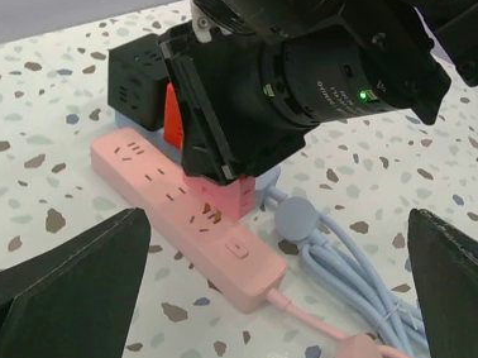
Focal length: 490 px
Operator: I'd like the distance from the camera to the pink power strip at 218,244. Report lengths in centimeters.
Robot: About 37.2 cm
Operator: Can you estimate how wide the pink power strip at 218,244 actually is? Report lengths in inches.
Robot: About 1.6 in
